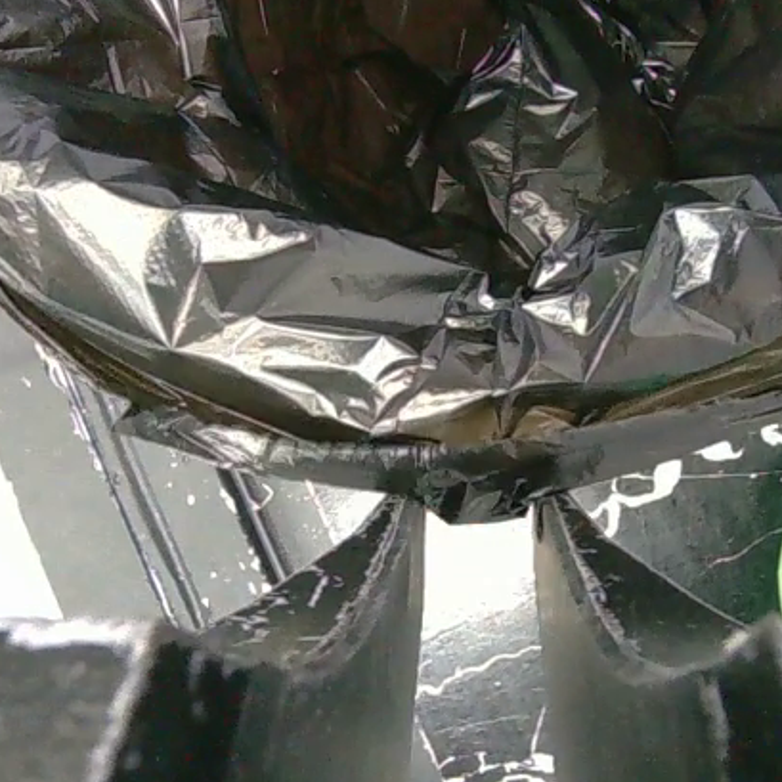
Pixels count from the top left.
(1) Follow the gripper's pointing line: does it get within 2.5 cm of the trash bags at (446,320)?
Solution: No
